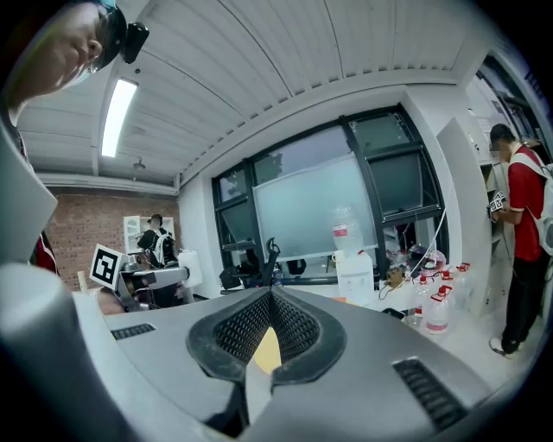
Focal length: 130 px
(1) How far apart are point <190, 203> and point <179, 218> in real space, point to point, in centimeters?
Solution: Around 62.6 cm
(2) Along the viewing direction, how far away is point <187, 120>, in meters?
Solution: Around 1.335 m
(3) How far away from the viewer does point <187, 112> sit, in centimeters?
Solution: Around 121.2 cm
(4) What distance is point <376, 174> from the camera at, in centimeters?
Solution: Around 133.3 cm
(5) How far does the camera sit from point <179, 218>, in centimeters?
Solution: Around 273.1 cm
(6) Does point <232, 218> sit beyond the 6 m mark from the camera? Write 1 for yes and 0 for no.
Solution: 0
